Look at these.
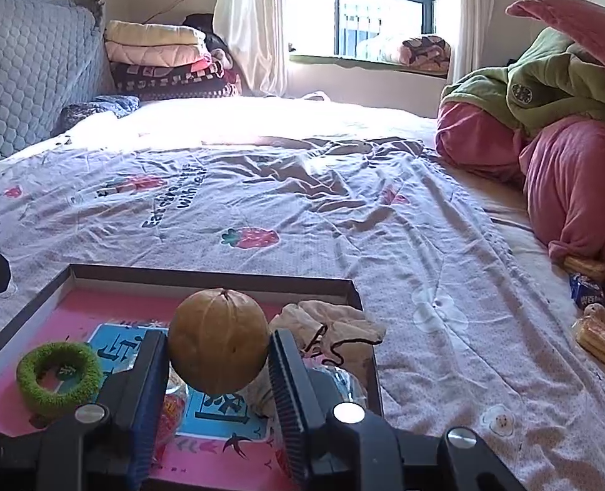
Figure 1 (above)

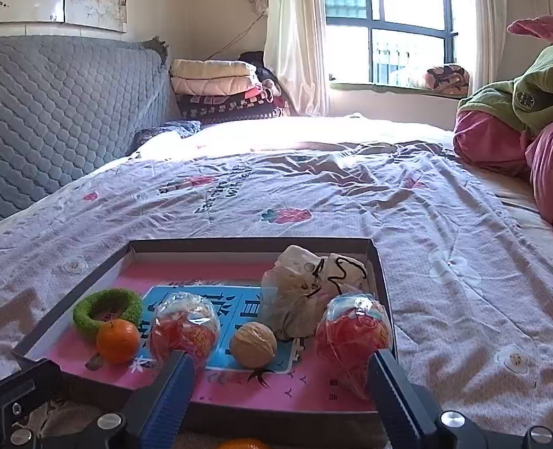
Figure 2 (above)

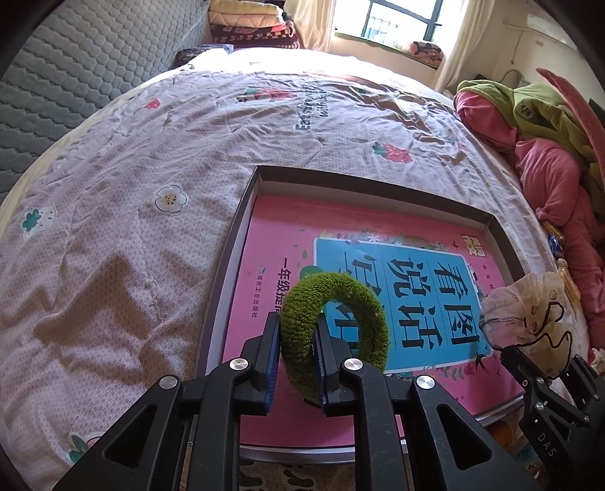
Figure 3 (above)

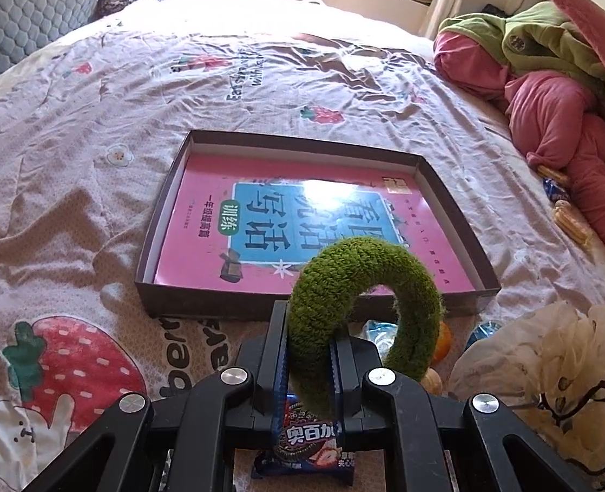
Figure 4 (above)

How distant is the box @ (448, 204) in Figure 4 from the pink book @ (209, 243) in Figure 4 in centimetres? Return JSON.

{"value_cm": 26.1}

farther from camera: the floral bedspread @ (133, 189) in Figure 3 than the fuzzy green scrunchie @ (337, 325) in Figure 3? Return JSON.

{"value": true}

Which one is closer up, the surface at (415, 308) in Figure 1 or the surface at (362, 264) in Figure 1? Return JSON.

{"value": "surface at (415, 308) in Figure 1"}

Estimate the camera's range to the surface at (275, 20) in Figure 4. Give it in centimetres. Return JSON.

{"value_cm": 89.6}

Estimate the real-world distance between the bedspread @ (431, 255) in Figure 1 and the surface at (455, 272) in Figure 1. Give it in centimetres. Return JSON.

{"value_cm": 4.2}

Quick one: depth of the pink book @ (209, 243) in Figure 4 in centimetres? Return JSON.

{"value_cm": 28.3}

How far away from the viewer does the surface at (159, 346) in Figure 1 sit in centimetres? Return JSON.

{"value_cm": 10.0}

